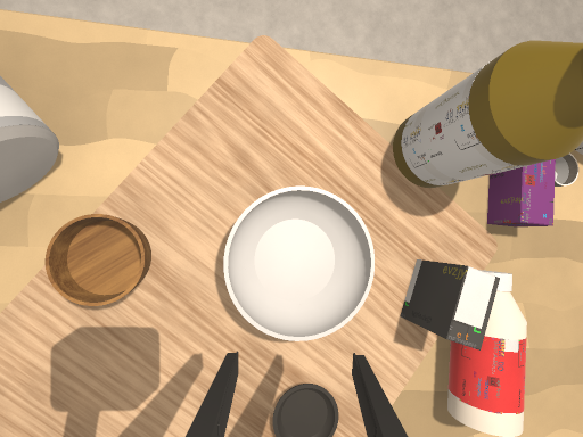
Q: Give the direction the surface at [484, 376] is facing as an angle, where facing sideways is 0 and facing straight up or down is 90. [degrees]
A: 48°.
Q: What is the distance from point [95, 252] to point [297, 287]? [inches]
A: 5.8 in.
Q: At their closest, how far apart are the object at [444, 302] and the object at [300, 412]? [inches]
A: 3.2 in.
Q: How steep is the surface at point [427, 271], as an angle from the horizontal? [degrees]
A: 90°.
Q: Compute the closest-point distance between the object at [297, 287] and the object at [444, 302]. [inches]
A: 1.8 in.
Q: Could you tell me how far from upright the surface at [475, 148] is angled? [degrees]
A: 0°.
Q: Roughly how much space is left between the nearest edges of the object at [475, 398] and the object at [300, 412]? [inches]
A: 3.4 in.
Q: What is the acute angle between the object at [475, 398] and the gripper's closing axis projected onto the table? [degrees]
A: 86°.
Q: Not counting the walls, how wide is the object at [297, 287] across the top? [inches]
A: 4.0 in.
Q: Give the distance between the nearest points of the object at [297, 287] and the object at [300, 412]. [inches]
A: 1.7 in.
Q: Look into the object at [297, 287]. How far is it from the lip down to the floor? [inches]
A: 1.0 in.
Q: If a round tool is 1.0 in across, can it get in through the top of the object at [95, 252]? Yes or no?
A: Yes.
